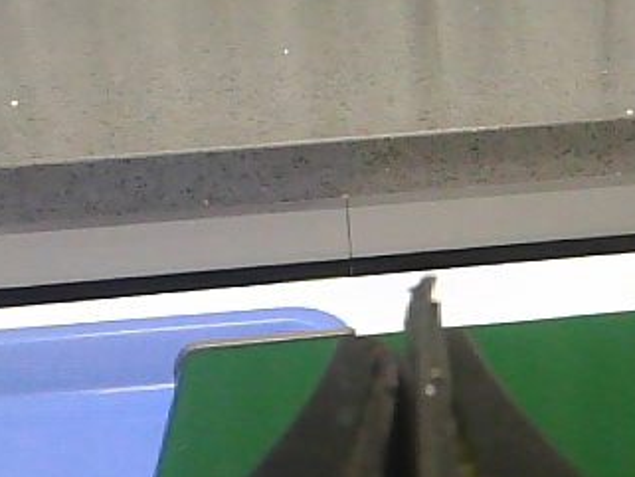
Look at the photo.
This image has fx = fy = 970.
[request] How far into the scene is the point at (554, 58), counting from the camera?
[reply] 68.0 cm.
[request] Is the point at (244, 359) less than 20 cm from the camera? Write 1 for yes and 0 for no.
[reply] 0
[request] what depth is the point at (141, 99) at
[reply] 67.3 cm.
